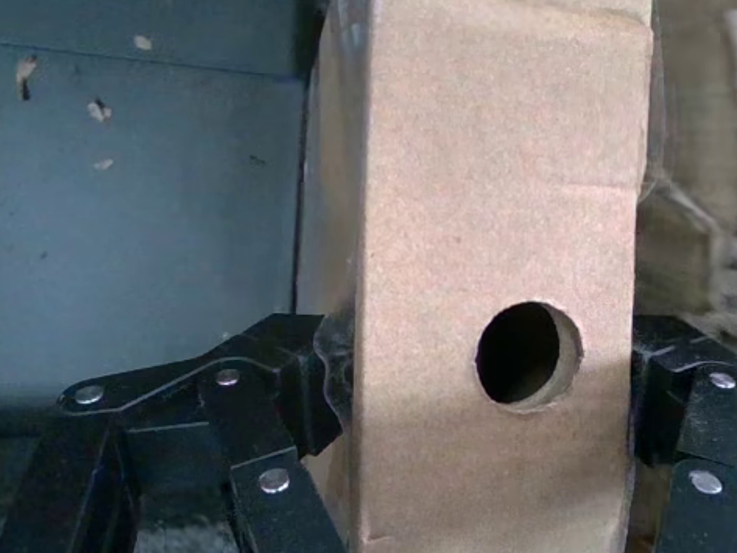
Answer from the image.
Measure how far the spot at pixel (552, 120) and the spot at pixel (119, 178) are from each other. Use centimetres.
=> 25.9 centimetres.
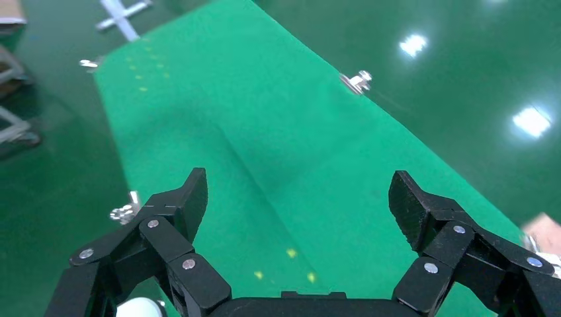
Measure how far the spot at pixel (497, 61) and the spot at pixel (208, 76) are from each other. Use centimetres.
=> 77.0 centimetres.
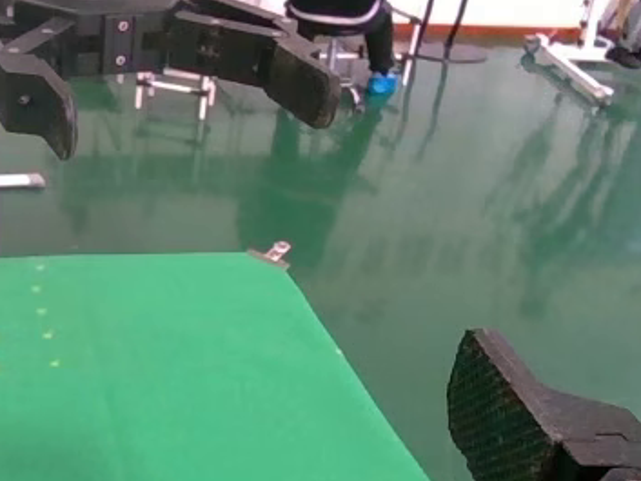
Measure how far the spot at pixel (166, 334) and the spot at pixel (247, 376) are from each other. Use centimetres.
=> 14.9 centimetres.
